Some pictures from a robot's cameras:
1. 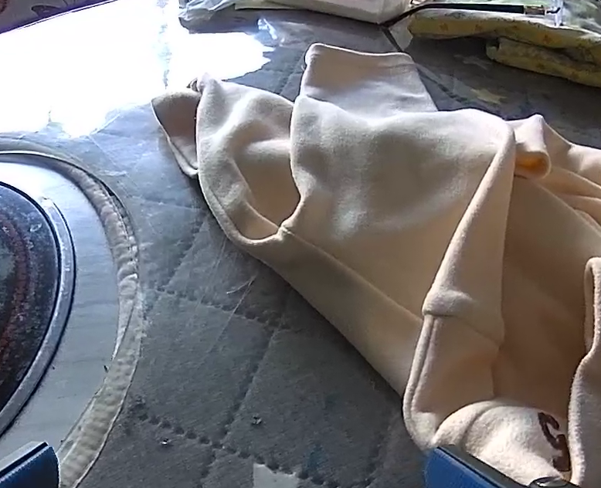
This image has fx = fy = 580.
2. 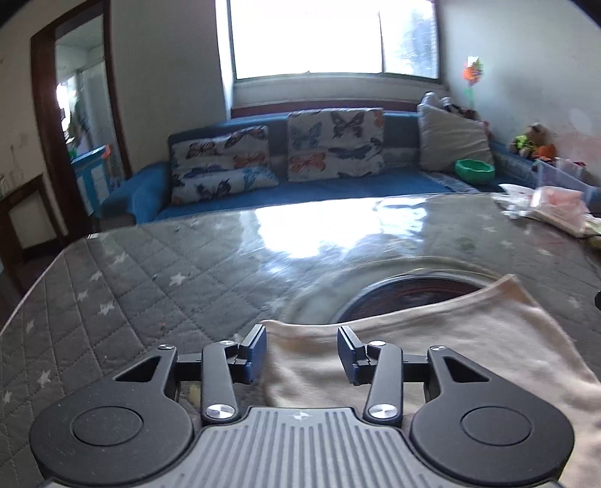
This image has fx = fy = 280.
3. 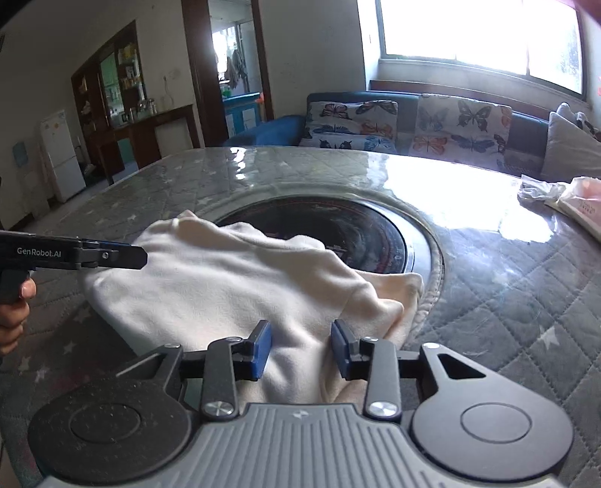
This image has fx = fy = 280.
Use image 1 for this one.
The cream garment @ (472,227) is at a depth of 19 centimetres.
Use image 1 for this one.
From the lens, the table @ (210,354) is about 21 centimetres away.
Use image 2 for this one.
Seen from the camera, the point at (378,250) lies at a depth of 34 centimetres.
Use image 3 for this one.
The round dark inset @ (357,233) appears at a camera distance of 29 centimetres.
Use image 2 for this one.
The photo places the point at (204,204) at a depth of 135 centimetres.
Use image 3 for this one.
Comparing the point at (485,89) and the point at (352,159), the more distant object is the point at (485,89).
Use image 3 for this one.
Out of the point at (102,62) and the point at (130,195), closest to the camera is the point at (130,195).
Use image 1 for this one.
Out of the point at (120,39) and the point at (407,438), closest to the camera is the point at (407,438).
